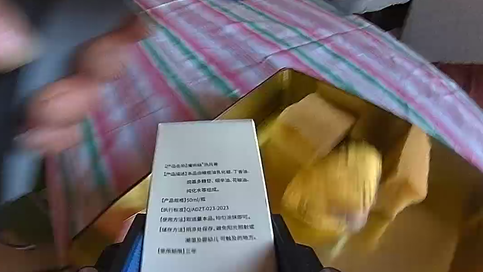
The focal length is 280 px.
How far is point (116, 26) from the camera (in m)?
0.085
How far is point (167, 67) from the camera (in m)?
0.403
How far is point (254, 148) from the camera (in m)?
0.128
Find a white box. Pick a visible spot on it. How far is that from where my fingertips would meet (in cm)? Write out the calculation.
Where the fingertips would meet: pixel (210, 222), depth: about 12.9 cm
White box: pixel (208, 219), depth: about 10.4 cm
Forward = object depth - fingertip depth = 10.4 - 12.9 = -2.5 cm
Right of the fingertips: about -0.1 cm
Down from the fingertips: about -0.8 cm
Straight-line distance = sqrt(forward^2 + right^2 + down^2) = sqrt((-2.5)^2 + (-0.1)^2 + (-0.8)^2) = 2.6 cm
